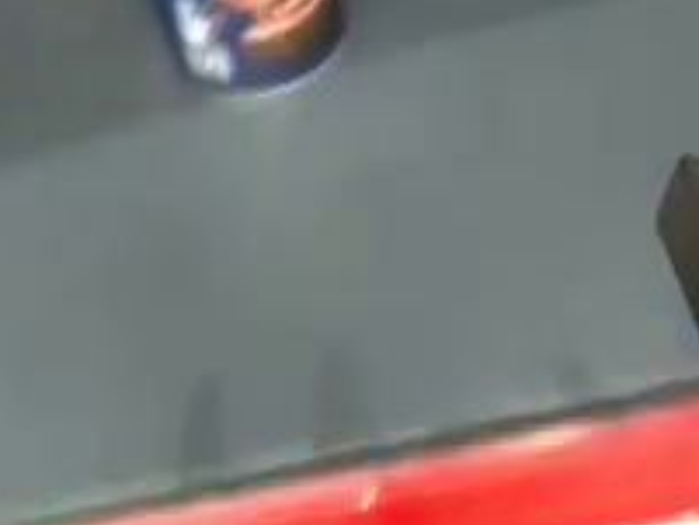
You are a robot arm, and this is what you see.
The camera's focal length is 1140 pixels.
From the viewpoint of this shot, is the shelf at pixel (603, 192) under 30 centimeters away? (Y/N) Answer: N
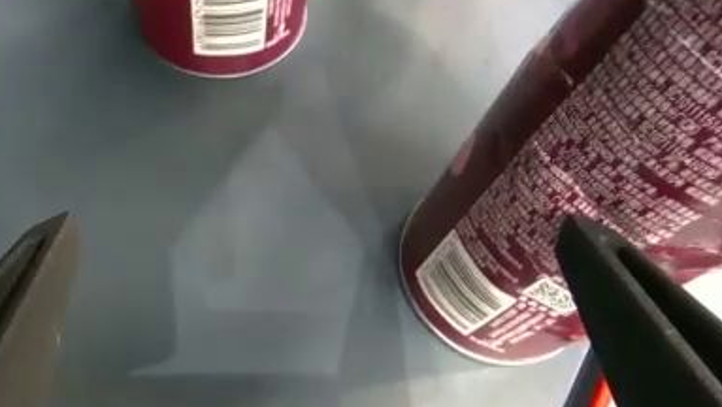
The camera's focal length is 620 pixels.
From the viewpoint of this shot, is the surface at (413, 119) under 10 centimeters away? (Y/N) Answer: N
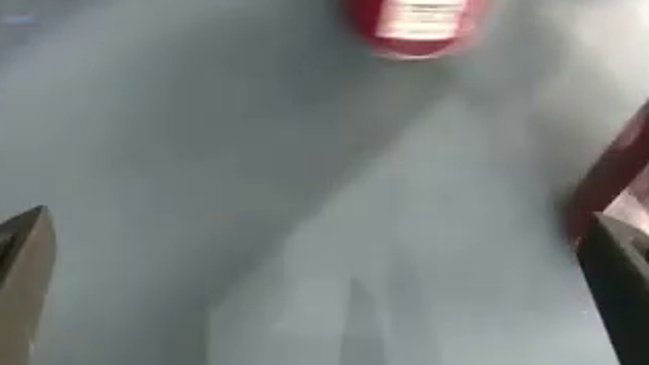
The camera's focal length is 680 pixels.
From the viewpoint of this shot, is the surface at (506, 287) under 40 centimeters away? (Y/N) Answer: Y
